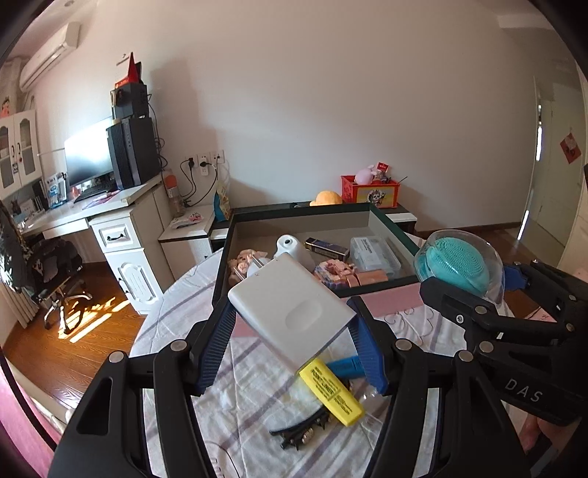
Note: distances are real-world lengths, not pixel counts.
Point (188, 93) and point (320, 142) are 35.3 inches apart.
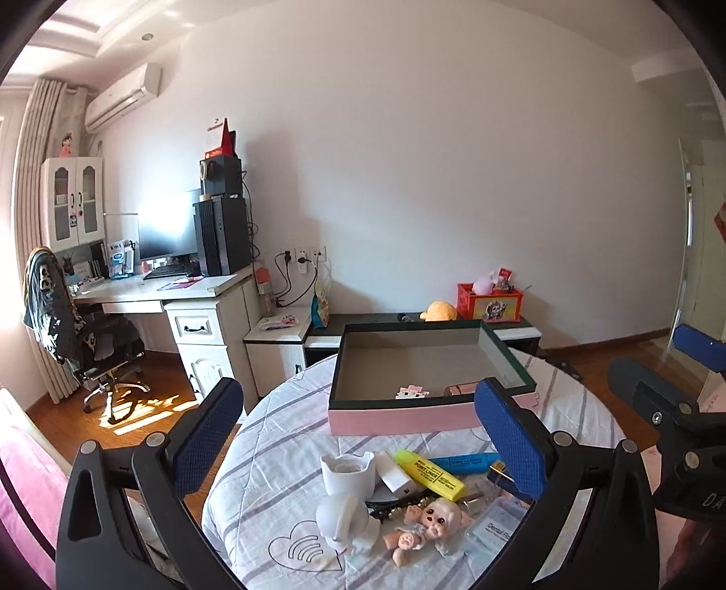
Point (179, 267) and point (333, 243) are 36.8 inches apart.
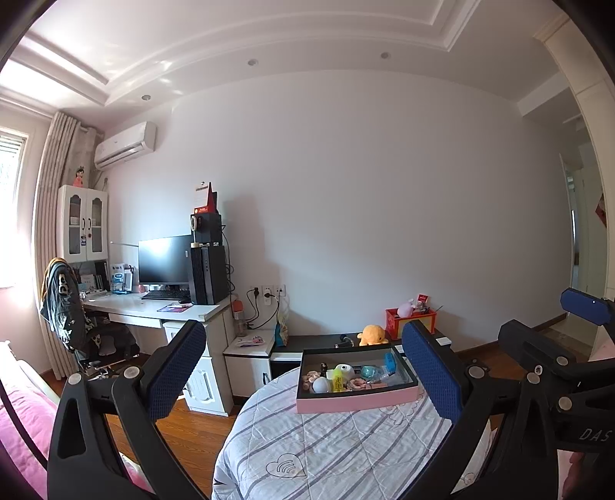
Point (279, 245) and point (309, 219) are 11.4 inches apart.
